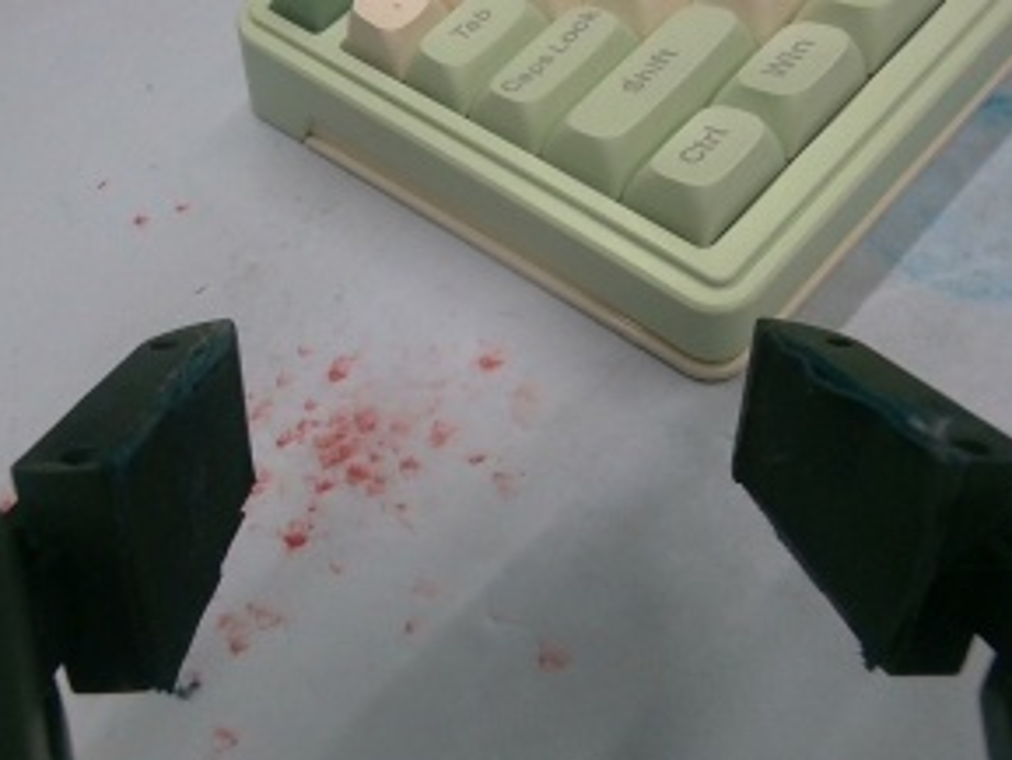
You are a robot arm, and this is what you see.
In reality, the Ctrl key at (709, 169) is 2.2 centimeters wide.
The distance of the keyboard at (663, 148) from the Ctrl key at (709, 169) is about 0.9 centimeters.
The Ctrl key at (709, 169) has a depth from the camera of 12.2 centimeters.
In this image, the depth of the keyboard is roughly 12.7 centimeters.
